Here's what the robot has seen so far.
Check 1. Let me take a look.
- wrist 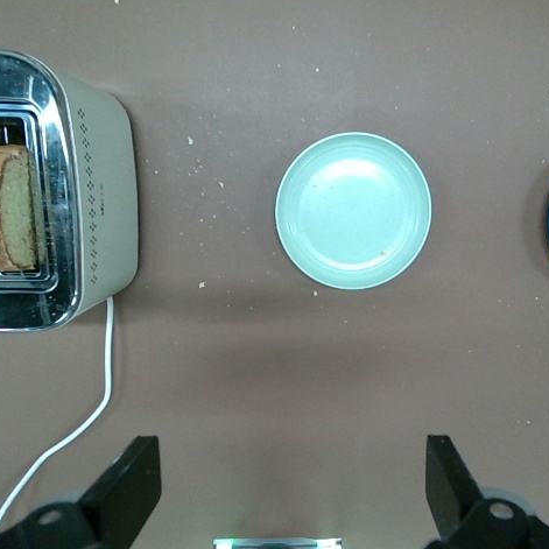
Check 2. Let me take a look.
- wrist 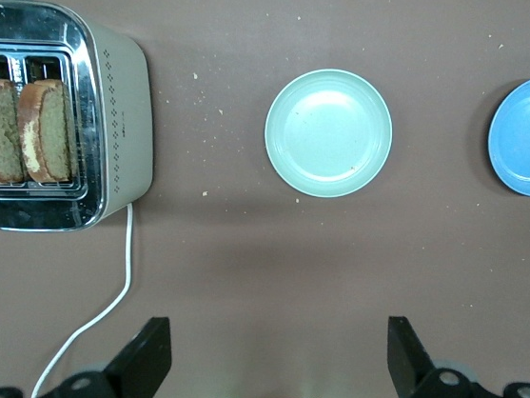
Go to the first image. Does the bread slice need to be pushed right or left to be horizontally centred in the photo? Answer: Right.
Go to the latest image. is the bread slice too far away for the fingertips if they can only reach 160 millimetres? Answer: Yes.
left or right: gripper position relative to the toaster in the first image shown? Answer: Right.
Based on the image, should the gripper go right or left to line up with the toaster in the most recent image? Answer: Left.
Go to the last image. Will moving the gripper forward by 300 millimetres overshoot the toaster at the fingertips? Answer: Yes.
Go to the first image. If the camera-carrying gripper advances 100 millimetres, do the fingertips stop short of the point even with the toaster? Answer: Yes.
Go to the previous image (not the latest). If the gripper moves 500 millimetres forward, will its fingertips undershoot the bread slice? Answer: No.
